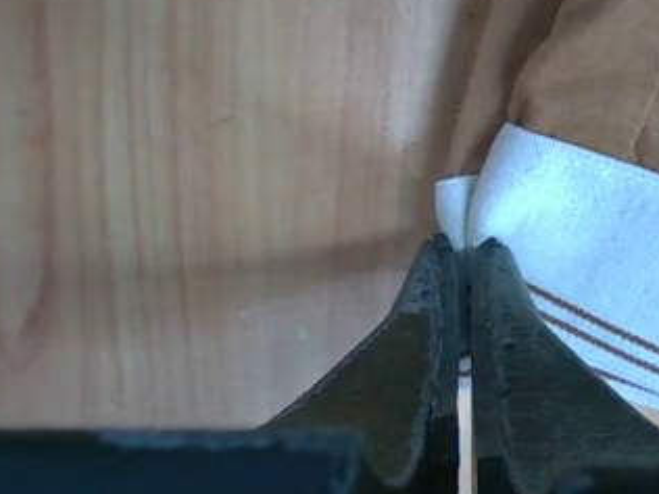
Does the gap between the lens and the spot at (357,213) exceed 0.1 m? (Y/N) Y
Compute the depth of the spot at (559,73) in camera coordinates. ~0.13 m
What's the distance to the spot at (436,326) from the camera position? ~0.11 m
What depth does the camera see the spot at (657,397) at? ~0.14 m
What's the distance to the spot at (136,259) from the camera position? ~0.15 m
